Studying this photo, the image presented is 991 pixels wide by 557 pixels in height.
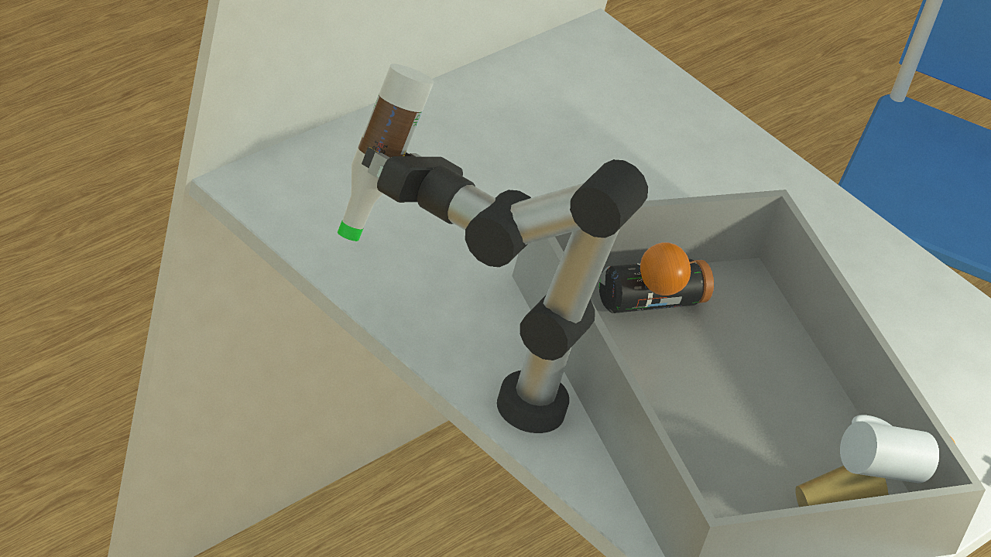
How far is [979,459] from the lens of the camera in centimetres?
373.5

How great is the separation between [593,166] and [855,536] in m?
0.819

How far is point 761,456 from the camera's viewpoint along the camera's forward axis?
364.0cm

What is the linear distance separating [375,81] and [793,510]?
3.297 feet

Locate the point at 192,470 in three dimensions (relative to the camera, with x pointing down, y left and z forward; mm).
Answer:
(302, 475, 4311)

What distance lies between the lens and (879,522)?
3.470 meters

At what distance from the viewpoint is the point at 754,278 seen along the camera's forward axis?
154.50 inches

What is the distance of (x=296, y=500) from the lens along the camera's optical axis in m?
4.625

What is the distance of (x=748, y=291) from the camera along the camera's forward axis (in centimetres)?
390.0

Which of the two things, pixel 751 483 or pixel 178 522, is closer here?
pixel 751 483

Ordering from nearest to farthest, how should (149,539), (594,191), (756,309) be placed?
1. (594,191)
2. (756,309)
3. (149,539)

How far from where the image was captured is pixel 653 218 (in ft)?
12.547

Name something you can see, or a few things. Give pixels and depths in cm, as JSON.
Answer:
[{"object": "mug", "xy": [888, 450], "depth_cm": 346.2}]

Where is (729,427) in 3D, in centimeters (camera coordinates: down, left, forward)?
(19.9, -31.3, 367.0)

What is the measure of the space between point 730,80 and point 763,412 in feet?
7.322

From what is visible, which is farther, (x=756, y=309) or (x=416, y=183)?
(x=756, y=309)

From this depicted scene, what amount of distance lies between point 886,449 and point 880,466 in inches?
0.91

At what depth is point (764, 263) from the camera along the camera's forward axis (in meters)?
3.952
